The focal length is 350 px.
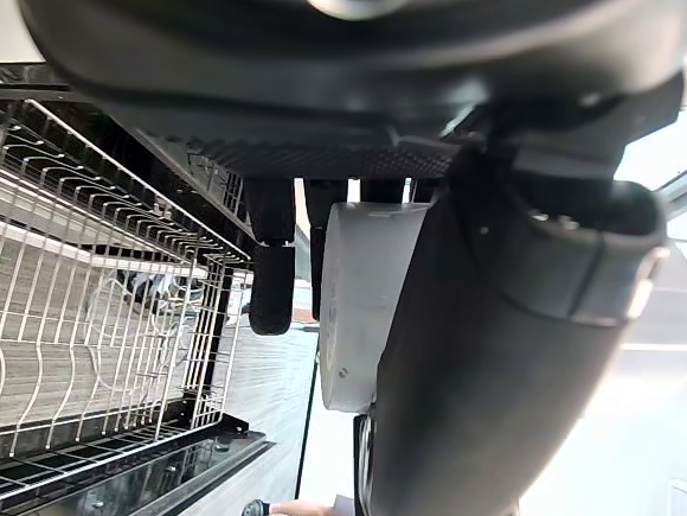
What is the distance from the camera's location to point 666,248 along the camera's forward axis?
0.043m

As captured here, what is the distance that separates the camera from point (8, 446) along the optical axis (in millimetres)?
369

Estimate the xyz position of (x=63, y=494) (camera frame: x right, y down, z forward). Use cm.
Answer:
(-26.6, 22.4, 32.7)

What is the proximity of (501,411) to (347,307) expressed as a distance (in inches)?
2.08

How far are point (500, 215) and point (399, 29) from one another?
0.023m

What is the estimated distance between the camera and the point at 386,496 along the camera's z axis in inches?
2.65

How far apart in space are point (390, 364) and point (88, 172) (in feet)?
1.374

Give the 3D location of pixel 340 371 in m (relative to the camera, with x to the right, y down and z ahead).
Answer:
(-0.001, 0.032, 0.098)

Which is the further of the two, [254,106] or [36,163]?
[36,163]

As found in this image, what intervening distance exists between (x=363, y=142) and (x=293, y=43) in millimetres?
19

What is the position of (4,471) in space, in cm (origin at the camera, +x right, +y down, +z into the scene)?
(-32.9, 20.6, 33.3)

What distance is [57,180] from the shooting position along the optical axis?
0.379 m

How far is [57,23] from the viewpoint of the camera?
0.137 feet

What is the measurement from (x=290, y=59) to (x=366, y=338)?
6.9 cm

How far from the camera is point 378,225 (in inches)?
4.14

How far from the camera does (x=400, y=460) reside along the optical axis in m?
0.061

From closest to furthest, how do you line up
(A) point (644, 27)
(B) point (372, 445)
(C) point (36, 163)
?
(A) point (644, 27) < (B) point (372, 445) < (C) point (36, 163)

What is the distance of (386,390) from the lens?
0.207 feet

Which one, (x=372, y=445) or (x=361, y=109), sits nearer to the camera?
(x=361, y=109)

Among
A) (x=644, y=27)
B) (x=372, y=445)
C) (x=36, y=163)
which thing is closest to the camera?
(x=644, y=27)

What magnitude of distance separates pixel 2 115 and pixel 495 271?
15.46 inches

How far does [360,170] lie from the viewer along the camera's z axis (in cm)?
8.8

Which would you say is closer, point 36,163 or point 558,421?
point 558,421
